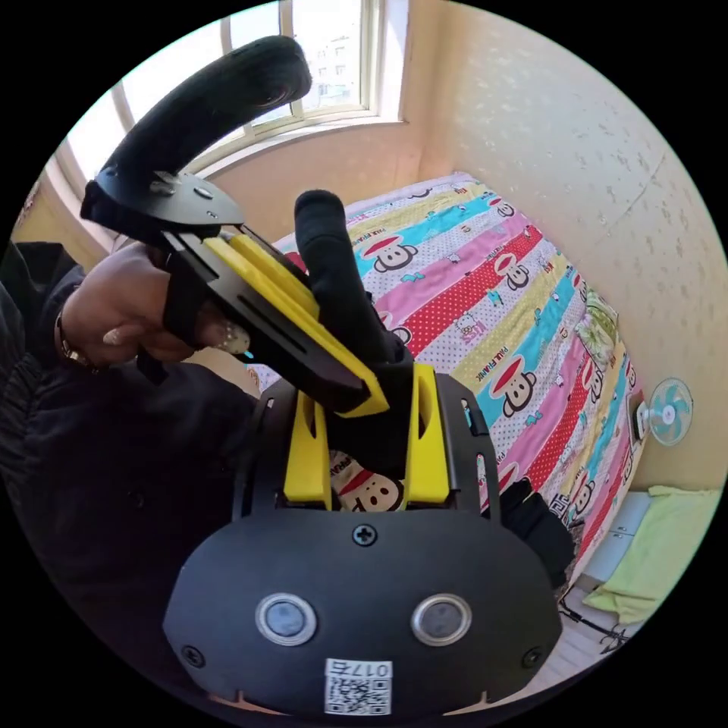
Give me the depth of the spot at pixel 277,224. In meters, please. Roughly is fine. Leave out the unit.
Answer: 1.12
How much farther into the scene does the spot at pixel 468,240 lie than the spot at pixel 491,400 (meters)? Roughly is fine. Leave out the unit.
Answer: 0.20
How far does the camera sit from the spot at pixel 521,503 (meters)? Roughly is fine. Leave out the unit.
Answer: 0.48
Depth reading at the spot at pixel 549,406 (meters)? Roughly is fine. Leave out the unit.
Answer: 0.66
